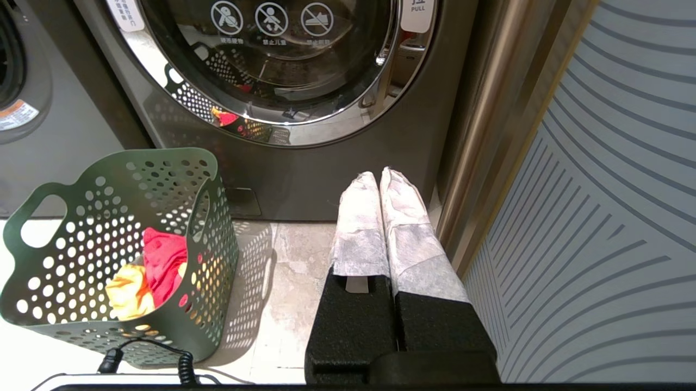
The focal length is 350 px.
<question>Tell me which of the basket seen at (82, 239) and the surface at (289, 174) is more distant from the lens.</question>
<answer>The surface at (289, 174)</answer>
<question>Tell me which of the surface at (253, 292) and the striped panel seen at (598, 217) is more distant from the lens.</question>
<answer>The surface at (253, 292)</answer>
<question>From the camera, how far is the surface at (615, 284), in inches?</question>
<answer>9.5 in</answer>
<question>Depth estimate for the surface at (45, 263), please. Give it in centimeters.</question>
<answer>59.9 cm</answer>
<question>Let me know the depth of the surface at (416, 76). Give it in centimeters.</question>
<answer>63.9 cm</answer>
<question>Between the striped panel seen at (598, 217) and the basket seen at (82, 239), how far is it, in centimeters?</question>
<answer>82.0 cm</answer>
